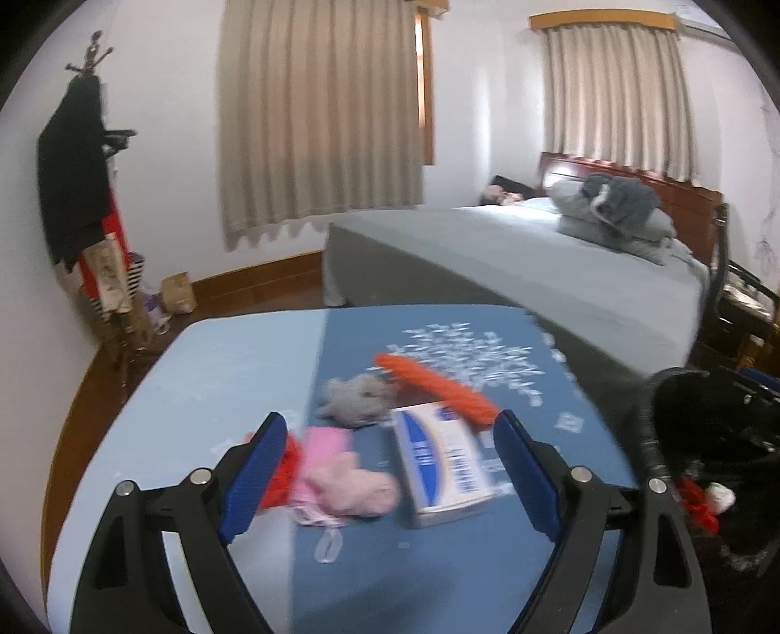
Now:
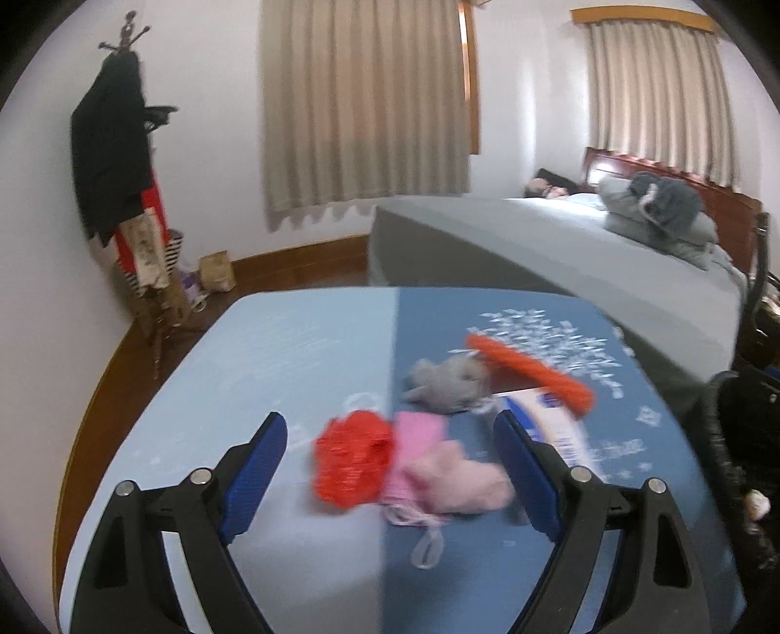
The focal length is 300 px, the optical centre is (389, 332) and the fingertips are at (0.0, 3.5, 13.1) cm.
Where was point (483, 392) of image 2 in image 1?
[389, 407]
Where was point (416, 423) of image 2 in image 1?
[322, 436]
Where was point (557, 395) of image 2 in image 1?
[454, 408]
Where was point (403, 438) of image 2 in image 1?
[310, 449]
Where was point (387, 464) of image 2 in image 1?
[292, 472]
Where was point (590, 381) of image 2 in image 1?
[505, 391]
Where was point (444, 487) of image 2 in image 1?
[337, 492]
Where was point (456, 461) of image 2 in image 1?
[346, 469]
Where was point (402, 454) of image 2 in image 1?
[306, 463]
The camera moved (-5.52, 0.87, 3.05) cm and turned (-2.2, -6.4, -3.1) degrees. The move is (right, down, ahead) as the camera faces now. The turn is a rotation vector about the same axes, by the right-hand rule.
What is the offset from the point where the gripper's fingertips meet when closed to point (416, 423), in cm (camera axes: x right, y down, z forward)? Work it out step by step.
Match in image 1: (322, 436)
Lens distortion: too large to triangulate
Estimated depth ≈ 21.9 cm
Right of the camera ≈ 2.0 cm
Down from the camera ≈ 6.8 cm
From the fingertips = (right, down, depth) - fingertips = (2.0, 6.8, 21.9) - (0.0, 3.5, 13.1) = (2.0, 3.3, 8.8) cm
Between the fingers? no
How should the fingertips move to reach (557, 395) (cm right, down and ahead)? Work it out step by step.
Match in image 1: (454, 408)
Lens distortion: too large to triangulate
Estimated depth ≈ 21.1 cm
Right of the camera ≈ 13.6 cm
Down from the camera ≈ 5.1 cm
From the fingertips = (right, down, depth) - fingertips = (13.6, 5.1, 21.1) - (0.0, 3.5, 13.1) = (13.6, 1.6, 8.0) cm
Between the fingers? no
